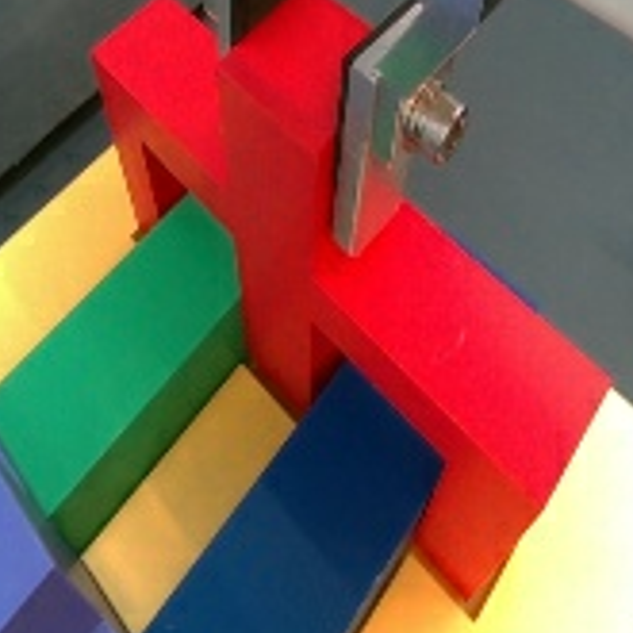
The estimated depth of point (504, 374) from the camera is 6 in.
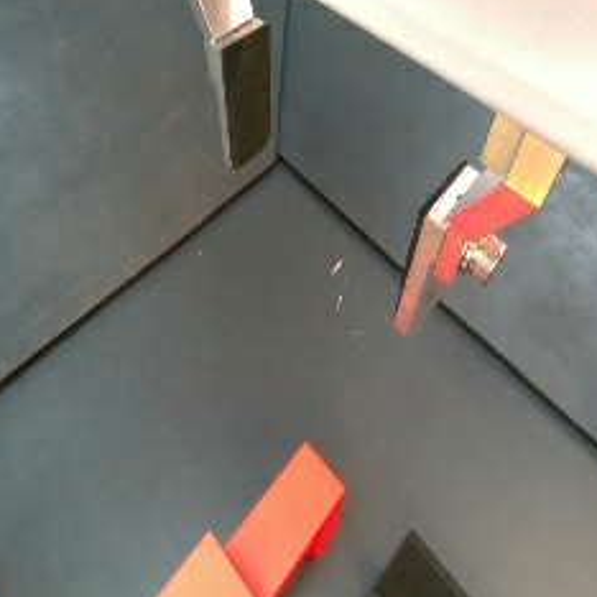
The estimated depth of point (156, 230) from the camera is 15 in.
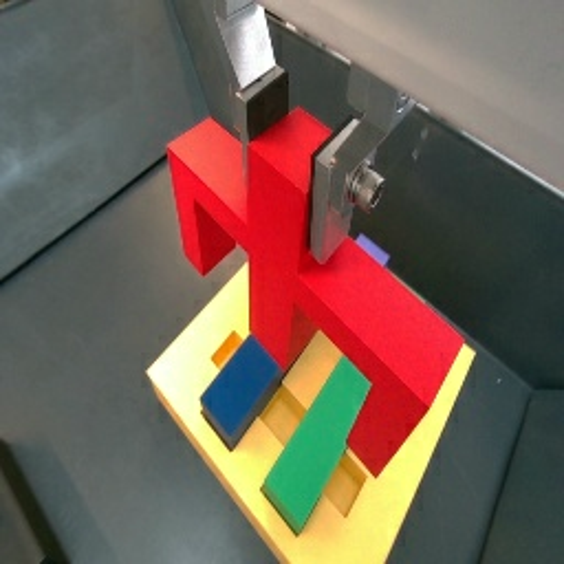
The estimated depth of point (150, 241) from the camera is 18 in.
